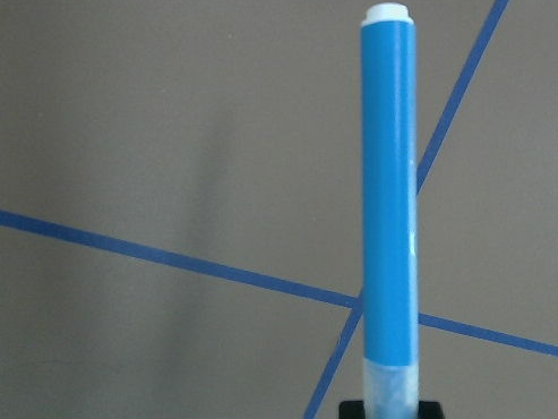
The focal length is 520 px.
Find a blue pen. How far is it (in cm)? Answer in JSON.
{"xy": [387, 26], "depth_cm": 12.9}
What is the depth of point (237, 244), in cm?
36.9
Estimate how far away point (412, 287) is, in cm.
13.3
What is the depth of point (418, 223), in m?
0.404
